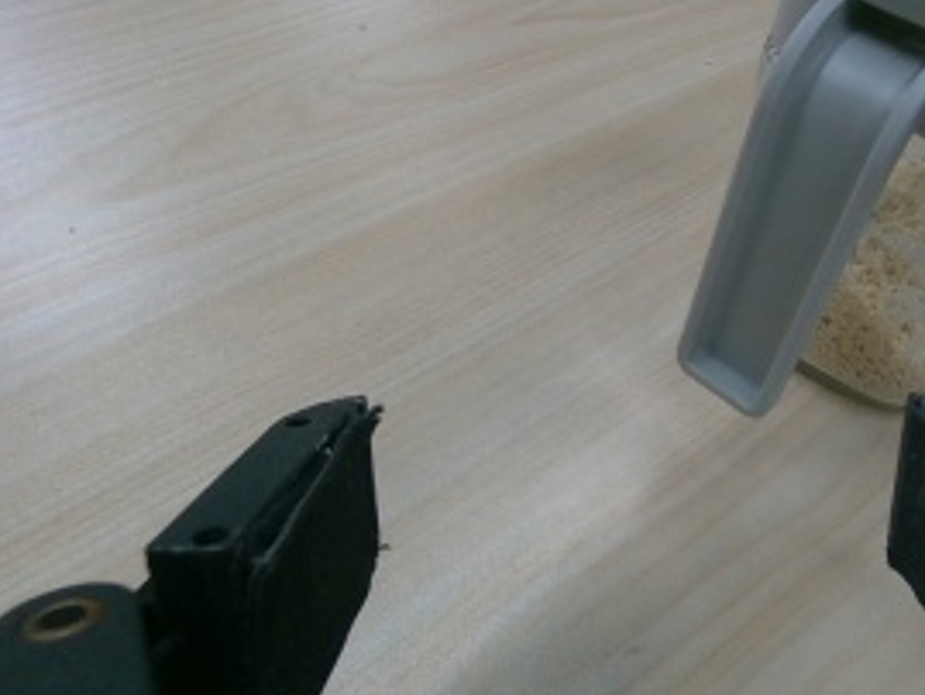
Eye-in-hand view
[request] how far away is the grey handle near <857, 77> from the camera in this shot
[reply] 110 millimetres
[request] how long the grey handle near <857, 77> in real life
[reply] 69 millimetres
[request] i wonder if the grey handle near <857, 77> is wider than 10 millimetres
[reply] yes
